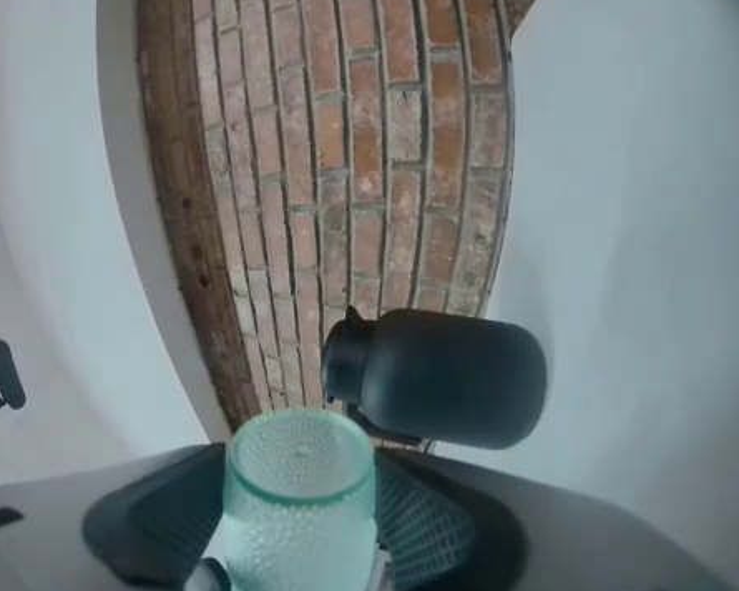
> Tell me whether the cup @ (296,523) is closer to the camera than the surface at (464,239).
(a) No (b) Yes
b
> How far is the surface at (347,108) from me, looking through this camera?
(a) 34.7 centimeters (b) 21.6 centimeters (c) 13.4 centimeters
a
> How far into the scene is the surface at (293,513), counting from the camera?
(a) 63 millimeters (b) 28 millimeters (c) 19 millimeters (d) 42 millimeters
a
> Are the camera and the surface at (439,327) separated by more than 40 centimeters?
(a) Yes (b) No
b
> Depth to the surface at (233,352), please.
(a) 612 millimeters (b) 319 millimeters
a
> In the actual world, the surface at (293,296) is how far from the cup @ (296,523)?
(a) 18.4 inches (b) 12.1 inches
a
